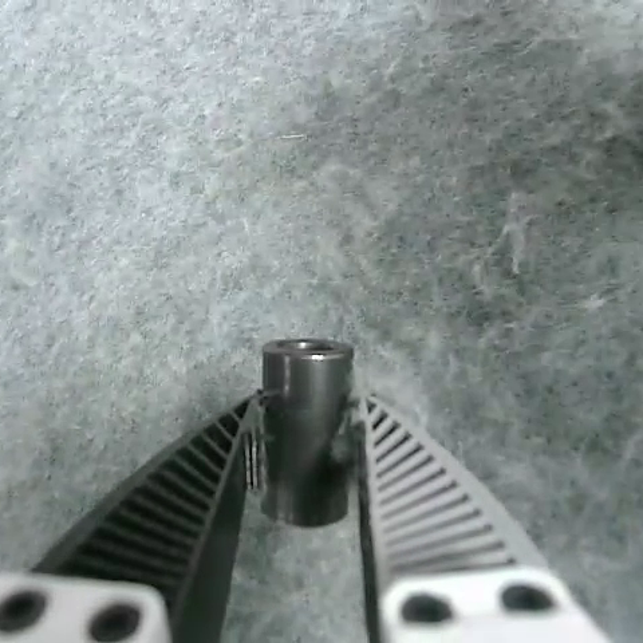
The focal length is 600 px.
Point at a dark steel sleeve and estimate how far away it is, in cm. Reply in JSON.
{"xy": [307, 371], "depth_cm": 12.4}
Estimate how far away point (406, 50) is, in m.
0.232
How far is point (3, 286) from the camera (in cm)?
24.8
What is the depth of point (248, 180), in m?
0.230
